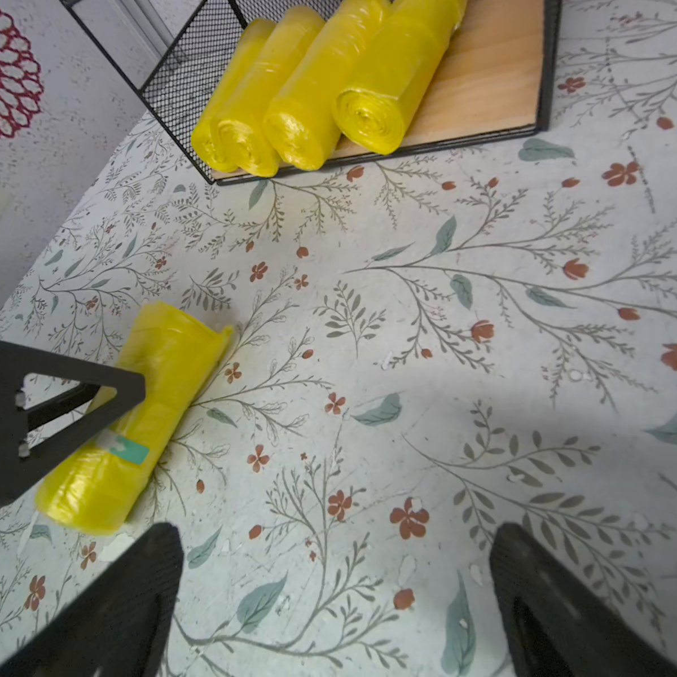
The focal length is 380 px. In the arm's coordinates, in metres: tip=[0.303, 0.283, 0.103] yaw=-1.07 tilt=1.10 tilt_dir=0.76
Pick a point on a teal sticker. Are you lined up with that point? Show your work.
Teal sticker: at (119, 445)
Spot straight below the gripper: (428, 568)
Error right in the image ≈ -0.161 m
Error up in the image ≈ 0.057 m
Image right, in the arm's axes = (cos(yaw), sin(yaw)) = (cos(-1.07), sin(-1.07)) = (0.480, -0.877)
Image up, in the arm's axes = (-sin(yaw), cos(yaw)) = (0.877, 0.480)
Move = error right * image right + error up * image up = -0.161 * (0.480, -0.877) + 0.057 * (0.877, 0.480) = (-0.027, 0.169) m
Target = tip + move = (0.303, 0.283) + (-0.027, 0.169) = (0.276, 0.452) m
Distance to move = sqrt((-0.027)^2 + 0.169^2) = 0.171 m
Lined up (within 0.02 m)? 0.171 >= 0.02, so no
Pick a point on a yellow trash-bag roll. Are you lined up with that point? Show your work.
Yellow trash-bag roll: at (88, 492)
Spot straight below the gripper: (428, 568)
Error right in the image ≈ -0.175 m
Error up in the image ≈ 0.034 m
Image right, in the arm's axes = (cos(yaw), sin(yaw)) = (cos(-1.07), sin(-1.07)) = (0.480, -0.877)
Image up, in the arm's axes = (-sin(yaw), cos(yaw)) = (0.877, 0.480)
Move = error right * image right + error up * image up = -0.175 * (0.480, -0.877) + 0.034 * (0.877, 0.480) = (-0.054, 0.170) m
Target = tip + move = (0.303, 0.283) + (-0.054, 0.170) = (0.249, 0.453) m
Distance to move = sqrt((-0.054)^2 + 0.170^2) = 0.178 m
Lined up (within 0.02 m)? 0.178 >= 0.02, so no
